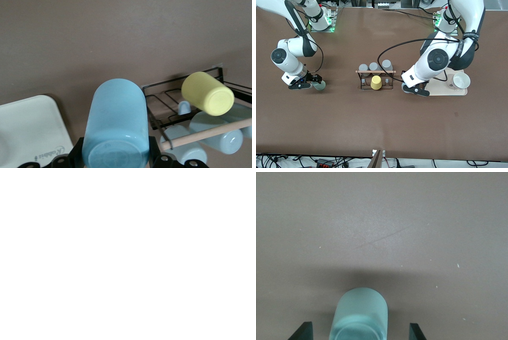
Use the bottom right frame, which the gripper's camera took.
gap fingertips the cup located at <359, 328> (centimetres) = 1.3
